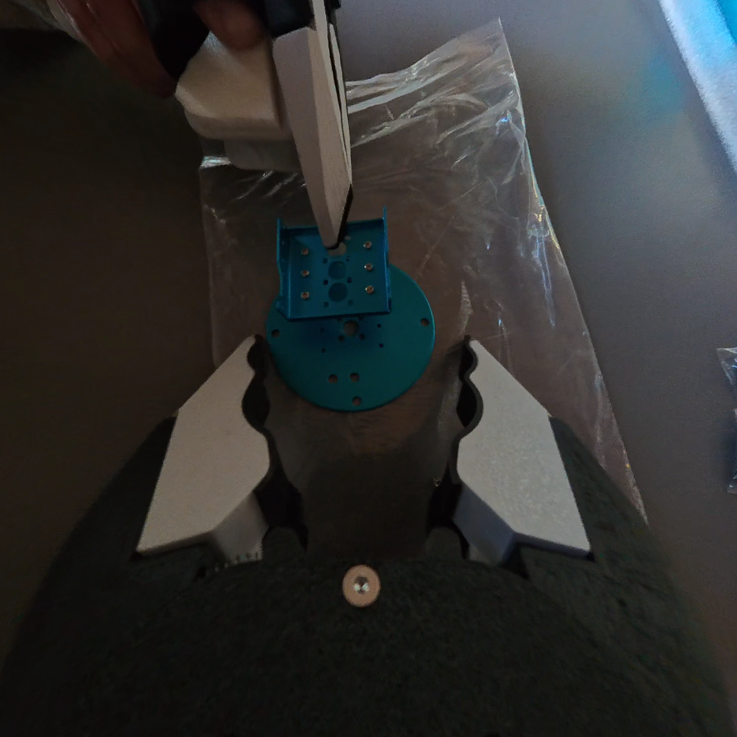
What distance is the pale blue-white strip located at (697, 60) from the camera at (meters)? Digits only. 0.193
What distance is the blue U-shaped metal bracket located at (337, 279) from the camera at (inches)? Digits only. 5.1
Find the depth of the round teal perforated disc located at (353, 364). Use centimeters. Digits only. 14.5
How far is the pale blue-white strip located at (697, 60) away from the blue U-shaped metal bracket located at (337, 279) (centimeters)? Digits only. 26.9
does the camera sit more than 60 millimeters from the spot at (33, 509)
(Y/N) Y
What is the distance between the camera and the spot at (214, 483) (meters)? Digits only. 0.069
